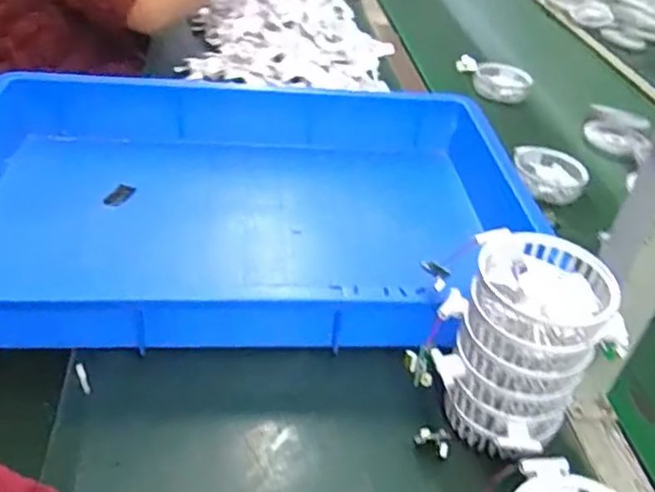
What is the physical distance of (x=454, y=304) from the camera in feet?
1.513

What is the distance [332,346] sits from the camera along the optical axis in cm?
53.5

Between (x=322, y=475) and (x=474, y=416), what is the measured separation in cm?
11.9

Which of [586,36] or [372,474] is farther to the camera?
[586,36]

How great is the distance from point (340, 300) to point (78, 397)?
0.216 meters

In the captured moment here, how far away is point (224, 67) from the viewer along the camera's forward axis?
917 millimetres

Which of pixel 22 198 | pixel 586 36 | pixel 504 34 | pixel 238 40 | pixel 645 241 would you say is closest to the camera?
pixel 645 241

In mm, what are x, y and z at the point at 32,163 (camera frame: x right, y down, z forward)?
(-327, -92, 695)

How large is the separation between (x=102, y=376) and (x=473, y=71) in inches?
30.57

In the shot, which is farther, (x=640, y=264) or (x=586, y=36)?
(x=586, y=36)

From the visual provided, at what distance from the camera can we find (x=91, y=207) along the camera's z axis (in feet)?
2.146

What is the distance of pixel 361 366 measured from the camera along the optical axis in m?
0.524

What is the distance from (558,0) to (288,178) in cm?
95.5

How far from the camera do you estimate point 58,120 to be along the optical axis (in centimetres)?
71.7

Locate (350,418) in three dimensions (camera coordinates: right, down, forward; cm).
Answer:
(1.8, 13.5, 49.0)

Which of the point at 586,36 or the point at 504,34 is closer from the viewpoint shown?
the point at 586,36

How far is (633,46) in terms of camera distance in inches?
47.89

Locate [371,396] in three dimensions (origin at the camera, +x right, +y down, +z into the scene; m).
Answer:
(0.035, 0.122, 0.504)

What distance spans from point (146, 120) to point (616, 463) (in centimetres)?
59.6

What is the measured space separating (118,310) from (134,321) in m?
0.017

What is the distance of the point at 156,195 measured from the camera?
683 millimetres

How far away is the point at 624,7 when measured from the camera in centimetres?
130.8

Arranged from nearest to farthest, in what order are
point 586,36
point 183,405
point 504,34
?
1. point 183,405
2. point 586,36
3. point 504,34
